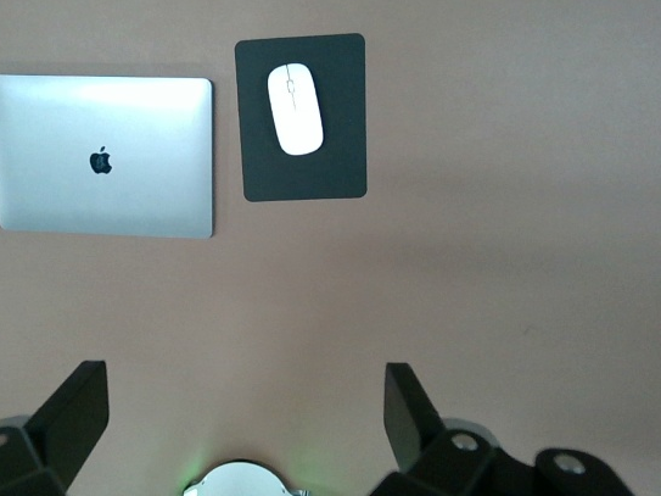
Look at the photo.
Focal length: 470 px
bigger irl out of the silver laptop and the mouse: the silver laptop
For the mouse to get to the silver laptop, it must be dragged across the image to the left.
